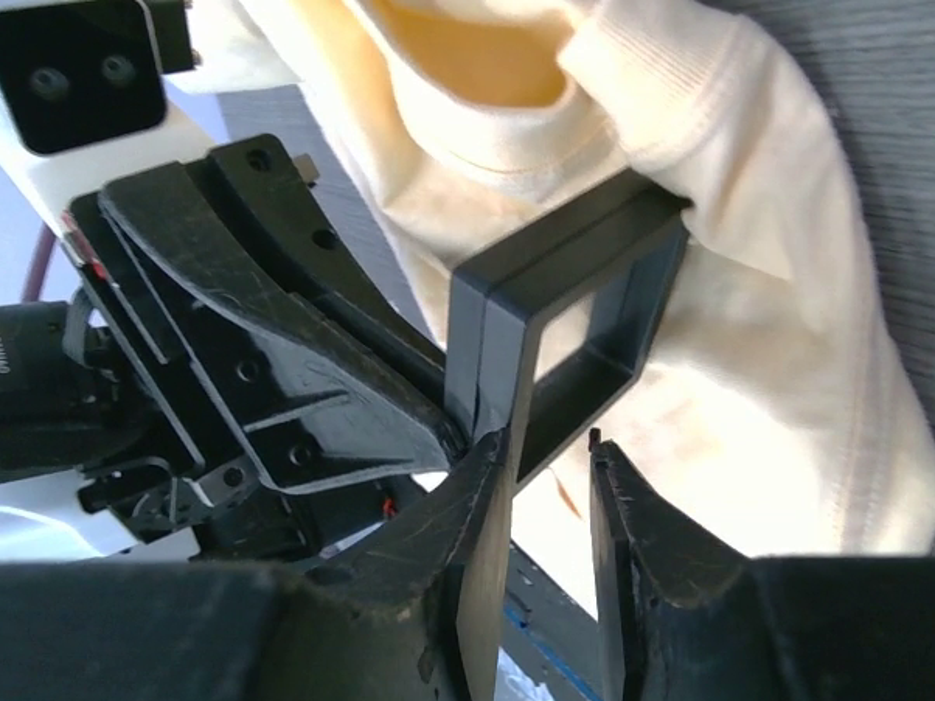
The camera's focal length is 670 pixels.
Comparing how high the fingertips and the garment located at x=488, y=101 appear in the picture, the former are lower.
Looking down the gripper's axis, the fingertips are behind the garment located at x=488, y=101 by 5.5 cm.
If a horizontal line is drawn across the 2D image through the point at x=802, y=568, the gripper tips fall above it.
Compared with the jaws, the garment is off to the left.
